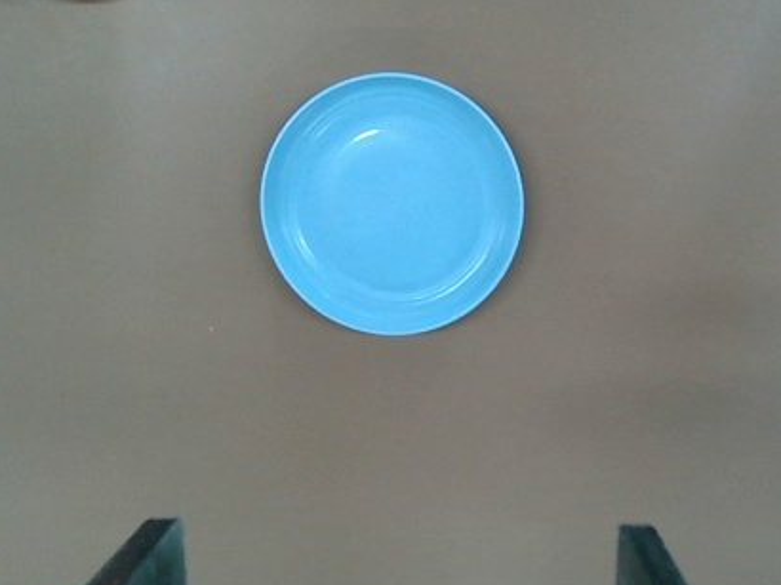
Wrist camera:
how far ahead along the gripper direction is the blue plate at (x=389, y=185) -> approximately 419 millimetres
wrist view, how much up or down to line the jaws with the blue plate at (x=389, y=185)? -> up 80 millimetres
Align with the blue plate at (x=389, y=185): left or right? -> left
